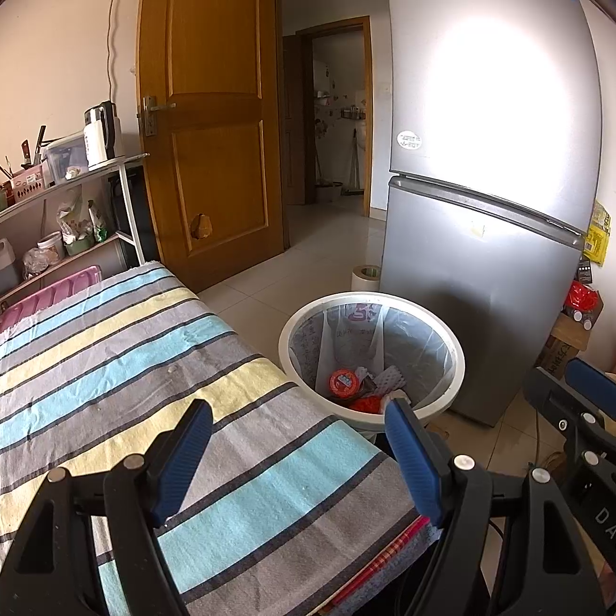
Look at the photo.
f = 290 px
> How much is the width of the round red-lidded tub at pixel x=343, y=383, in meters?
0.053
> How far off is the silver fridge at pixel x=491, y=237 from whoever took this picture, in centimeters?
49.5
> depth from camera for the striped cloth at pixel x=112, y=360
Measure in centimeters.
28.4
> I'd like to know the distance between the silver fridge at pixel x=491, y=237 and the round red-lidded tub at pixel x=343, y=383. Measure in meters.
0.437
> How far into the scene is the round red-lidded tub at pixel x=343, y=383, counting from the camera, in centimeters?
45.7
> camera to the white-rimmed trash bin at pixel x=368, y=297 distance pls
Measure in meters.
0.453
